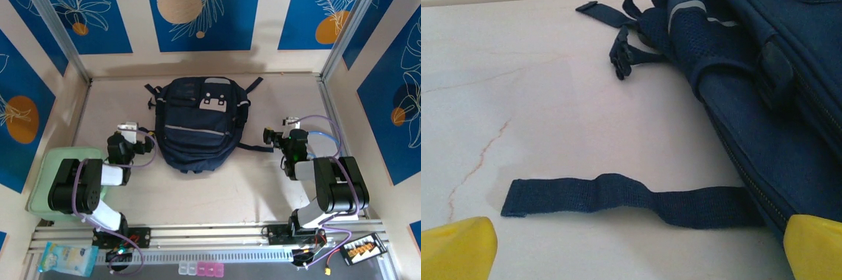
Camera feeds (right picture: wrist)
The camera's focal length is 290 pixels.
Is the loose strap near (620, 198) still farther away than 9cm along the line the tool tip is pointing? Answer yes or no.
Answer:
No.
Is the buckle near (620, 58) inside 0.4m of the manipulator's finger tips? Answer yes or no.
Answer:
Yes.
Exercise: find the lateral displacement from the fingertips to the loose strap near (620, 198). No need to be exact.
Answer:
Left 1cm.
